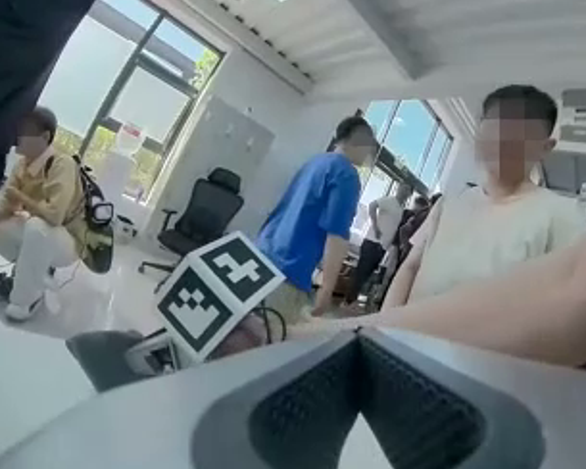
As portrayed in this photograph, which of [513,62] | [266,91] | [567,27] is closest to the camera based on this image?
[567,27]

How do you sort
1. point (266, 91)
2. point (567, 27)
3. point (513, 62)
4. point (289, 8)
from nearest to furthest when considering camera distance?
point (567, 27), point (513, 62), point (289, 8), point (266, 91)

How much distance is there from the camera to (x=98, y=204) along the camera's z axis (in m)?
1.61

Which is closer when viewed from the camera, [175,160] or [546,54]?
[546,54]

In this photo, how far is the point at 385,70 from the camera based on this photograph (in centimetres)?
270.2

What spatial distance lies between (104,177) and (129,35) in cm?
172.6

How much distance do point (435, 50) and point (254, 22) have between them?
219.9 cm

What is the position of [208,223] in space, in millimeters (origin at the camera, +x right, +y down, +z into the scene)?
(-804, -90, 2799)

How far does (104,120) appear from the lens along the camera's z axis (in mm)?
3000

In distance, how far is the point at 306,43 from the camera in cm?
298.5

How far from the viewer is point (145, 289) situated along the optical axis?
234.3cm

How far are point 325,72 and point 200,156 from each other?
1.99 meters

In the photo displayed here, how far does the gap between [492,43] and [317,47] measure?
2.00m

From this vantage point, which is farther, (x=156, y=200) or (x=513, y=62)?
(x=156, y=200)

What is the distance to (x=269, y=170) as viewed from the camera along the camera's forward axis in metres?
3.93

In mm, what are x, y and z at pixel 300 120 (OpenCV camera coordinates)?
(72, -1628, 3963)

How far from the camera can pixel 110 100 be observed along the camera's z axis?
9.724 feet

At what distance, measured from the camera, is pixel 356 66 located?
300.3 cm

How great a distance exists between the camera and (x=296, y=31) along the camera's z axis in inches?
111.12

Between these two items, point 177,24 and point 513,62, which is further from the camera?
point 177,24

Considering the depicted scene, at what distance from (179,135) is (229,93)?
0.80 meters

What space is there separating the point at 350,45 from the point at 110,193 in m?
2.87

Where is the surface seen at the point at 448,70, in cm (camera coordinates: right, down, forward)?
(135.3, -146.0, 207.0)
